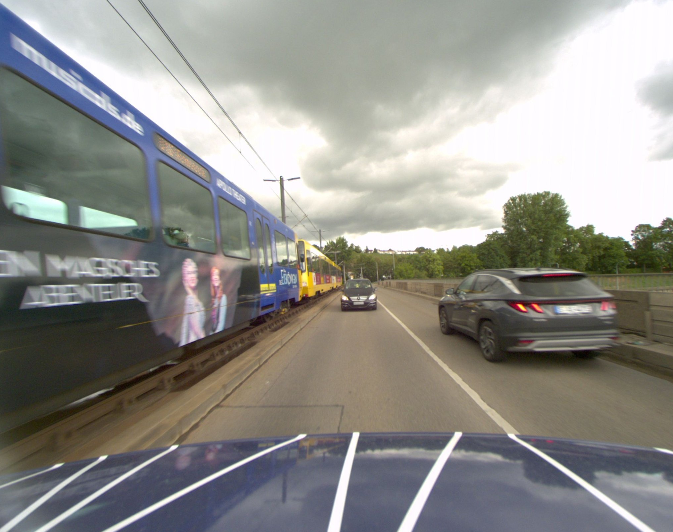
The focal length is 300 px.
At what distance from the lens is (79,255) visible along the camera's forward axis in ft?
9.34

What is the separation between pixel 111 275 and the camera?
10.4 ft

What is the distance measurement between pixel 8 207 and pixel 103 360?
1435 mm

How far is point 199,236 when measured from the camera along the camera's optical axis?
383 inches

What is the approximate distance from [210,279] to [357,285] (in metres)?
12.1

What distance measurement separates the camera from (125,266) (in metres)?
3.36

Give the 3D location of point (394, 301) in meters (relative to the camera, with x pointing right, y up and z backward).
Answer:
(3.82, -2.36, -19.39)

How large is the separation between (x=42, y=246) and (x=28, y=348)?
2.54 feet

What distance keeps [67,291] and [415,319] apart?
34.1 ft

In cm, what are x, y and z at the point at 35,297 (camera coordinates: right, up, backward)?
(-224, -24, -241)

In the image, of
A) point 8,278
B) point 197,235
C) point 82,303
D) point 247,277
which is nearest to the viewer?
point 8,278

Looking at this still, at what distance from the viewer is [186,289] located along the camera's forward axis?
14.5 ft

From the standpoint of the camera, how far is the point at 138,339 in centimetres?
339

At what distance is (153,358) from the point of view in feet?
12.0

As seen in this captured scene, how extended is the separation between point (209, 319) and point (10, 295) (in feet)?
9.38

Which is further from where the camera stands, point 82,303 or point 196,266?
point 196,266

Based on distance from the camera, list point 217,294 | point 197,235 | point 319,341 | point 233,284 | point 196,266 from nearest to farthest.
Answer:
point 196,266
point 217,294
point 233,284
point 319,341
point 197,235

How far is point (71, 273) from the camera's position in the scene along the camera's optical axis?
9.16ft

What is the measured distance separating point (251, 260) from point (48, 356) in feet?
15.8

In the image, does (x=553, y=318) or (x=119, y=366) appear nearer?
(x=119, y=366)

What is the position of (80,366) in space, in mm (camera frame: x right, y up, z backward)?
(-2198, -867, -2729)

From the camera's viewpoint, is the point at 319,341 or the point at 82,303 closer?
the point at 82,303

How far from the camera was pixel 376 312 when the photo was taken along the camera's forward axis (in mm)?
14000
